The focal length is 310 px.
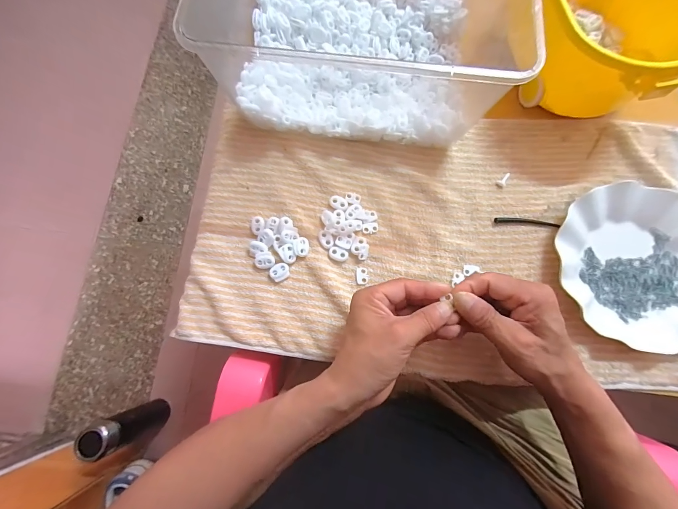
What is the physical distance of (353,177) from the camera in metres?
0.377

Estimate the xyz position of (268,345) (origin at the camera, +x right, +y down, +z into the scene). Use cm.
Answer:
(-7.6, 9.8, 33.0)

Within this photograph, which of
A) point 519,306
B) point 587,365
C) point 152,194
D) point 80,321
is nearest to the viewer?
point 519,306

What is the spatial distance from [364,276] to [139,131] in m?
0.993

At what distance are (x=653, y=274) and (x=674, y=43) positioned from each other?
264mm

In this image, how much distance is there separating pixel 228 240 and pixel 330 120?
18.6 centimetres

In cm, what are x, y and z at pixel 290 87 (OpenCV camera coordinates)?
(-6.1, -20.4, 37.7)

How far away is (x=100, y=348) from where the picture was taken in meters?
0.799

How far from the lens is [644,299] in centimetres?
33.9

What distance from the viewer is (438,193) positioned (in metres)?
0.370

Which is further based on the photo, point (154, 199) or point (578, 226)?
point (154, 199)

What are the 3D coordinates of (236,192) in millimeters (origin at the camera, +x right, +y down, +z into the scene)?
(-125, -75, 373)

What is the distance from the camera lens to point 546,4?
1.039 feet

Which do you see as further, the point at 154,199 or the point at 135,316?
the point at 154,199

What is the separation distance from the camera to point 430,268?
0.352 metres

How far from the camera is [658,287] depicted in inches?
13.48

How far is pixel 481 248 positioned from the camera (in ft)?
1.178

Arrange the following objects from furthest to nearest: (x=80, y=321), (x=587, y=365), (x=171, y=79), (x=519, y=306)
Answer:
(x=171, y=79), (x=80, y=321), (x=587, y=365), (x=519, y=306)

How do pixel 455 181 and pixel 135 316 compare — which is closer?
pixel 455 181

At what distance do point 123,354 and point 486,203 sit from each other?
0.915 meters

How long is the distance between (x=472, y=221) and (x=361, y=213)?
0.133 m

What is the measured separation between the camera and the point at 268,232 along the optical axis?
13.70 inches

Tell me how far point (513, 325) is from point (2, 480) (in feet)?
2.848
